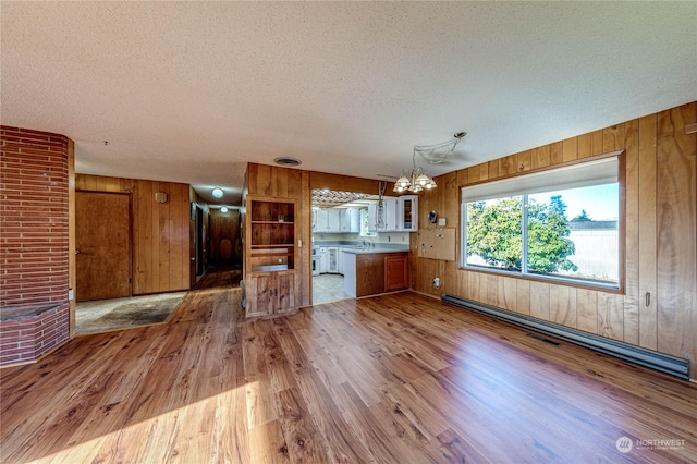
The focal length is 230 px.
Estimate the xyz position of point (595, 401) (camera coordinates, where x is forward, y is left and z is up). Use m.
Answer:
(1.77, -1.89, -1.30)

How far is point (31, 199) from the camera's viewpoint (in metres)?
2.56

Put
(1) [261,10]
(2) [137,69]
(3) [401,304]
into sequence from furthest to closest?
(3) [401,304]
(2) [137,69]
(1) [261,10]

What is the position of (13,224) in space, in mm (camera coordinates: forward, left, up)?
(2500, 3622, 77)

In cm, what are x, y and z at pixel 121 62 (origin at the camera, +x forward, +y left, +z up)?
(153, 151, 112)

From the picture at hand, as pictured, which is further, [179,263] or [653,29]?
[179,263]

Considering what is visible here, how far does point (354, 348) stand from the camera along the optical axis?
2.63 m

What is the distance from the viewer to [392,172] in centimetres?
433

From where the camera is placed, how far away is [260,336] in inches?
117

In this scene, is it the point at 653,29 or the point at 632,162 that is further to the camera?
the point at 632,162

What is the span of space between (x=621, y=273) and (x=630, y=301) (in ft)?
0.91

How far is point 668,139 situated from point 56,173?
20.9 feet

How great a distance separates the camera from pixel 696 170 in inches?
80.1

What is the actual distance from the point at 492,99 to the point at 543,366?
2534 mm

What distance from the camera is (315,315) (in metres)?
3.71

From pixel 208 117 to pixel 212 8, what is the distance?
129 centimetres

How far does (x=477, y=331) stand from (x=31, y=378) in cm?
463

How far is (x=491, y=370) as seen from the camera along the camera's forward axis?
217 cm

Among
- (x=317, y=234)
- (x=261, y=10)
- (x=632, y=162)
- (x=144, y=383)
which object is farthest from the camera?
(x=317, y=234)

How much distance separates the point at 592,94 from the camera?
1.92 m

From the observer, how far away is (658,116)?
2.20 meters

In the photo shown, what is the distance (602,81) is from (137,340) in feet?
17.1

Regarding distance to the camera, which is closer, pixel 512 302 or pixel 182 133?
pixel 182 133
